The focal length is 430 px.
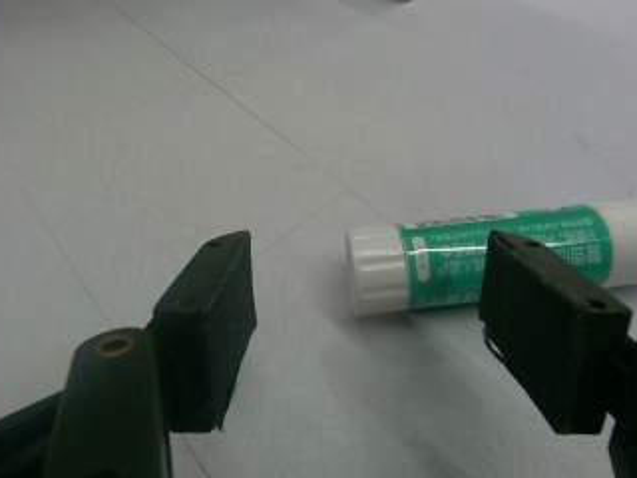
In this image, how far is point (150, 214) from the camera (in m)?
0.16

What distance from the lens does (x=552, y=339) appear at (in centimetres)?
7.1

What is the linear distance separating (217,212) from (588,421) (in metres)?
0.13

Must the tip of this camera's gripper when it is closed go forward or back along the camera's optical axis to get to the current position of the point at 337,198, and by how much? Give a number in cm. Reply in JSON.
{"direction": "forward", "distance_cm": 5.0}

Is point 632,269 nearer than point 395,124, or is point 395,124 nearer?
point 632,269

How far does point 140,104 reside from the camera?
0.653ft

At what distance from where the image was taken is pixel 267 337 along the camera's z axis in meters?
0.13

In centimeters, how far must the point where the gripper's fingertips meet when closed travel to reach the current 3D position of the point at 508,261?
3.8

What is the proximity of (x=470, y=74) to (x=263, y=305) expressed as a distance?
14.5 centimetres

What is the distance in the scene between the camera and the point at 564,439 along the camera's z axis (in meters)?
0.11

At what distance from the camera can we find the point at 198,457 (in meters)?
0.12

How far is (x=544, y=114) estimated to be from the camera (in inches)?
7.15

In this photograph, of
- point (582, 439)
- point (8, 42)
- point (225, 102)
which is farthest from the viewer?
point (8, 42)

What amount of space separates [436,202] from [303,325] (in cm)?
6.7

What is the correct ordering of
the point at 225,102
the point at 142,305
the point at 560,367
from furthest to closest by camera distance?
the point at 225,102 → the point at 142,305 → the point at 560,367

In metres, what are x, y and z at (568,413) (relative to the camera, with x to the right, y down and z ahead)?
(0.041, 0.028, 0.069)

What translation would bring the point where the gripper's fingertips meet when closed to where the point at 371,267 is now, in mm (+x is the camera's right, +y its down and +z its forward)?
(3, 1, 5)

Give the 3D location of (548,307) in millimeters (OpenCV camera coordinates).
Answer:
(39, 12, 72)

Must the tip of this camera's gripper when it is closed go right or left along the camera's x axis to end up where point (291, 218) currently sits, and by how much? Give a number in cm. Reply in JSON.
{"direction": "left", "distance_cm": 2.1}

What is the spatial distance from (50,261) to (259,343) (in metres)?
0.08

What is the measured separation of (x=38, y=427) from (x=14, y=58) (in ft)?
0.76

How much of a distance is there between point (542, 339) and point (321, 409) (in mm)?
66

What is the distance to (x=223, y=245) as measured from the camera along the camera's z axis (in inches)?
3.56

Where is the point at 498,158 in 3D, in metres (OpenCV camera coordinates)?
(0.071, -0.032, 0.168)

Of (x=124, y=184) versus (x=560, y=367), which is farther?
(x=124, y=184)

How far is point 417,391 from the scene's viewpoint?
0.395 ft
